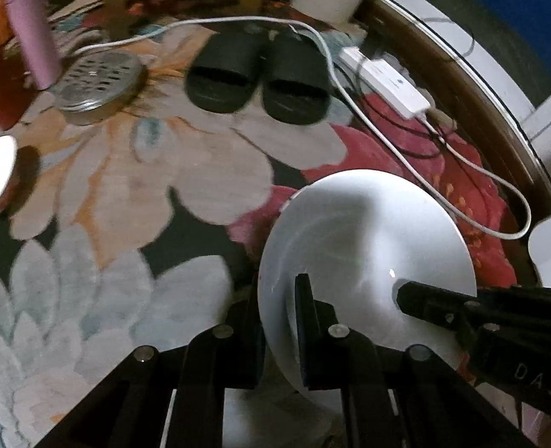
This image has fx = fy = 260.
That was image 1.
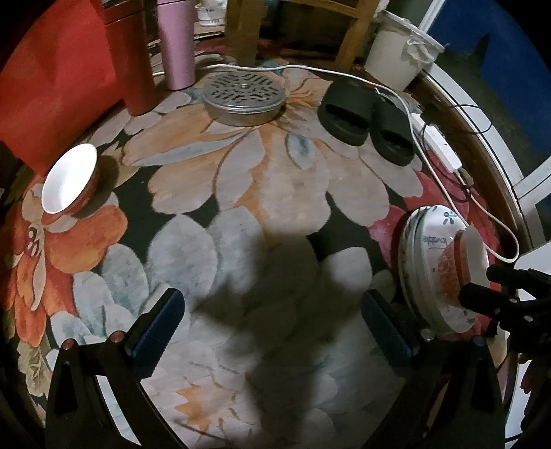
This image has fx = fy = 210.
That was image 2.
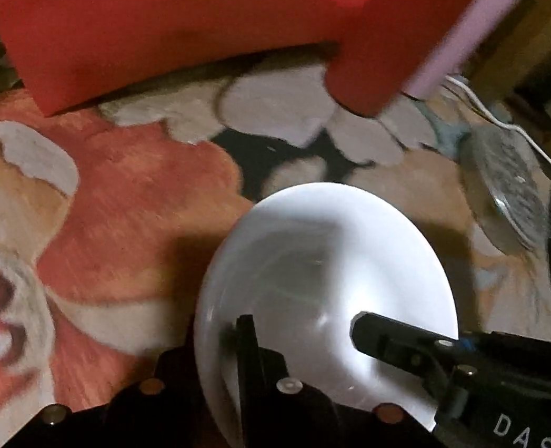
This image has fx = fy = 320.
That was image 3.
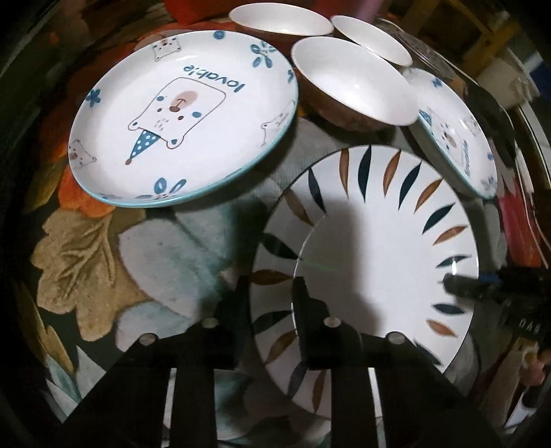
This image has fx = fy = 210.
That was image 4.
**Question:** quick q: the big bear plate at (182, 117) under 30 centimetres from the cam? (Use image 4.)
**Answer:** Yes.

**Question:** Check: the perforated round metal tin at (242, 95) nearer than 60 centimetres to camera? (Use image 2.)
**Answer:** Yes.

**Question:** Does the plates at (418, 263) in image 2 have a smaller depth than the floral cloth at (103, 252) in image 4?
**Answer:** No.

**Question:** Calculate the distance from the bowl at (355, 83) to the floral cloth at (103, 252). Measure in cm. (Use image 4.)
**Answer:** 26

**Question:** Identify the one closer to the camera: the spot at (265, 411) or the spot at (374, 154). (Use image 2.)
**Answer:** spot at (265, 411)

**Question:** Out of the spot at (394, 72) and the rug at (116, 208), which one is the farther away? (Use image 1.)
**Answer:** spot at (394, 72)

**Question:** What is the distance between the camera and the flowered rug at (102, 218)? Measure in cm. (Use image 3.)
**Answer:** 16

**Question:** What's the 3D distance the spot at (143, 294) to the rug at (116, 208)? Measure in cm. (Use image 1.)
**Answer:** 10

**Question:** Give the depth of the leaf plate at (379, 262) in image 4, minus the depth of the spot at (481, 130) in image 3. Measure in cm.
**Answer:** -13

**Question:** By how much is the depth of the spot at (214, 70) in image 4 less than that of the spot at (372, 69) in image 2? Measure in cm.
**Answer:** 34

